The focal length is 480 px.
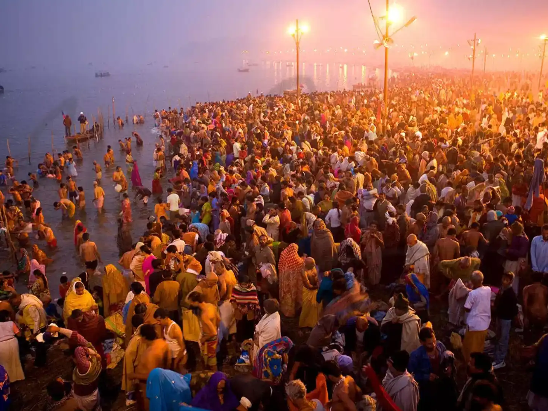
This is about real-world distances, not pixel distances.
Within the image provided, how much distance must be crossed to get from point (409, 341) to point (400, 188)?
17.9 feet

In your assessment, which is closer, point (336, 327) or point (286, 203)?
point (336, 327)

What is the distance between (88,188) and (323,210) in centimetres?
1400

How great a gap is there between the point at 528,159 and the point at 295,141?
9.20 m

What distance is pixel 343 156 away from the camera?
46.2 ft

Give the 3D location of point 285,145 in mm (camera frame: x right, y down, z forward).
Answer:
(373, -1963, 15833)

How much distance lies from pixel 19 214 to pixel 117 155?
1561 cm

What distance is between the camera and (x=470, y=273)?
6.62m

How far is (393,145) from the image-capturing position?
15.1 metres

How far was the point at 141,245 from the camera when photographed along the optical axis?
25.7 ft

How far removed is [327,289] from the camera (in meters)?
6.63

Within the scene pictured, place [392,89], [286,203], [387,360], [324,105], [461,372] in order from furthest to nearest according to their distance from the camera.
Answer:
[392,89] > [324,105] > [286,203] > [461,372] > [387,360]

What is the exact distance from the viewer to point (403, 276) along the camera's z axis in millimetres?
7978

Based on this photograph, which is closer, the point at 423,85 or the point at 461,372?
the point at 461,372

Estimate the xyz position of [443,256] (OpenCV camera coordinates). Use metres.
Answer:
(2.61, 0.78, 7.34)

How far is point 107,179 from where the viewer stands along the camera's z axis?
2205cm

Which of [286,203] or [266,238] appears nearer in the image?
[266,238]

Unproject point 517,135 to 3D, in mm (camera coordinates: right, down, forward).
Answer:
(7522, -2159, 14773)

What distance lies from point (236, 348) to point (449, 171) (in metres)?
7.90

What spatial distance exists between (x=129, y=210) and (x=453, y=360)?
1136 cm

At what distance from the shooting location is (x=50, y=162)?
79.1 ft

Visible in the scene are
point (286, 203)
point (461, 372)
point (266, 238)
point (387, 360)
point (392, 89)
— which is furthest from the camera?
point (392, 89)

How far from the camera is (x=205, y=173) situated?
1440 cm
